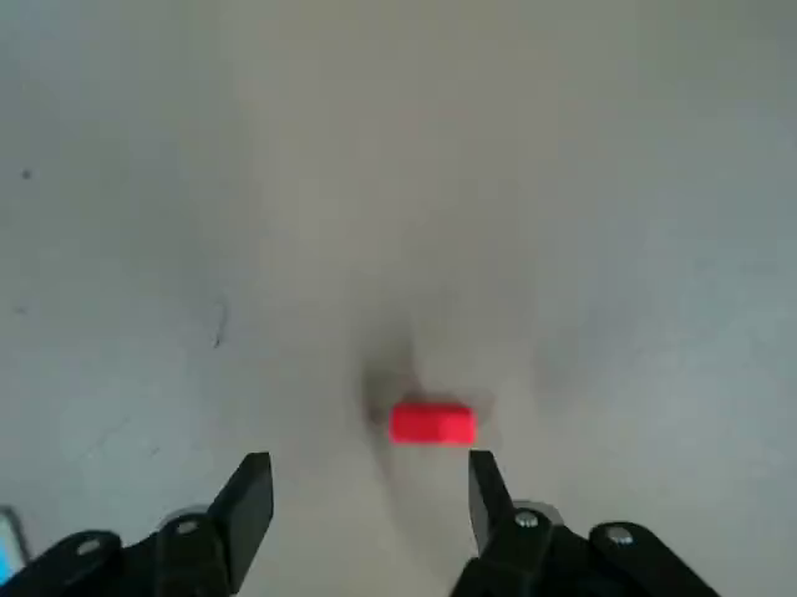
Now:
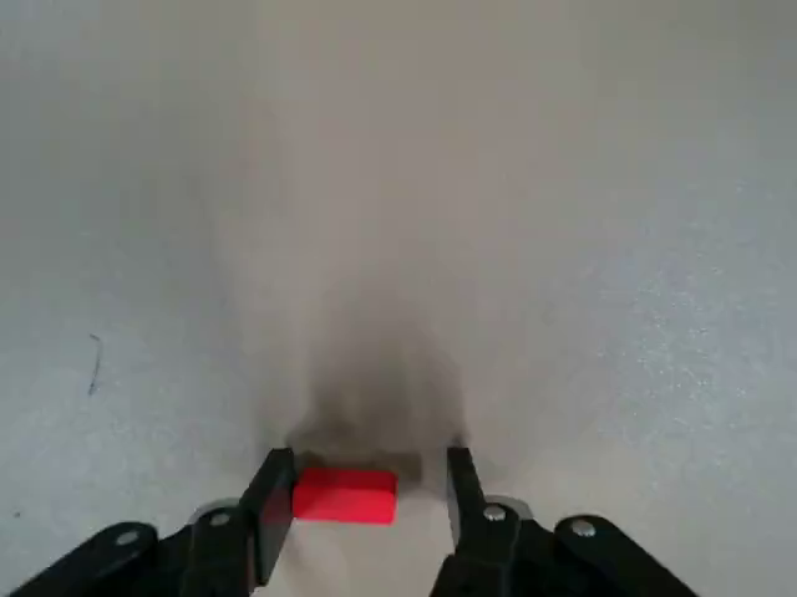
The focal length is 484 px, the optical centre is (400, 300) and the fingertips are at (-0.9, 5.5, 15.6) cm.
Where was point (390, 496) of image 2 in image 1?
[469, 425]
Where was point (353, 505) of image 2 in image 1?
[437, 432]
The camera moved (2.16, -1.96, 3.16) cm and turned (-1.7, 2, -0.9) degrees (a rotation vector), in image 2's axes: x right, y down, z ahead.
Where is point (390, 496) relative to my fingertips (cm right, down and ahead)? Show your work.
Match in image 1: (469, 425)
Lens distortion: small
Without the rotation = (469, 425) rotated by (1.7, -2, 0.9) degrees = (450, 410)
Shift in y = 410 - 496 = -86 px
Pixels from centre = 410 - 300 = 110 px
Depth = (focal length * move down - pixels from centre * move ahead) / shift = (484 * (-1.96) - 110 * 3.16) / (-86) = (-948.64 - 347.6) / (-86) = -1296.24 / (-86) = 15.1 cm
Right of the camera = (x - centre x) * depth / focal length = (390 - 400) * 15.1 / 484 = -0.3 cm
Down from the camera = (y - centre y) * depth / focal length = (496 - 300) * 15.1 / 484 = 6.1 cm
From the fingertips = (right, down, depth) - fingertips = (-0.3, 6.1, 15.1) - (-0.9, 5.5, 15.6) = (0.6, 0.6, -0.5) cm
Would the fingertips close on that exact spot? yes
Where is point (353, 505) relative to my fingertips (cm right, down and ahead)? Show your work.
Match in image 1: (437, 432)
Lens distortion: small
Without the rotation = (437, 432) rotated by (1.7, -2, 0.9) degrees = (418, 417)
Shift in y = 417 - 505 = -88 px
Pixels from centre = 417 - 300 = 117 px
Depth = (focal length * move down - pixels from centre * move ahead) / shift = (484 * (-1.96) - 117 * 3.16) / (-88) = (-948.64 - 369.72) / (-88) = -1318.36 / (-88) = 15.0 cm
Right of the camera = (x - centre x) * depth / focal length = (353 - 400) * 15.0 / 484 = -1.5 cm
Down from the camera = (y - centre y) * depth / focal length = (505 - 300) * 15.0 / 484 = 6.4 cm
From the fingertips = (right, down, depth) - fingertips = (-1.5, 6.4, 15.0) - (-0.9, 5.5, 15.6) = (-0.6, 0.9, -0.6) cm
Would the fingertips close on that exact spot? yes
